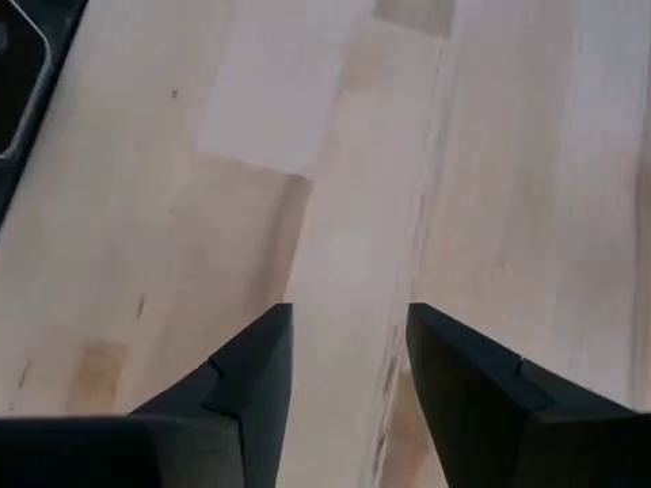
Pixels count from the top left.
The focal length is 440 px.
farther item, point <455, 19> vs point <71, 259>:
point <455, 19>
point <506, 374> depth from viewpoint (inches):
3
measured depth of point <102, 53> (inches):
6
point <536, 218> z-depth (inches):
6
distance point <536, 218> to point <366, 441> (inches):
4
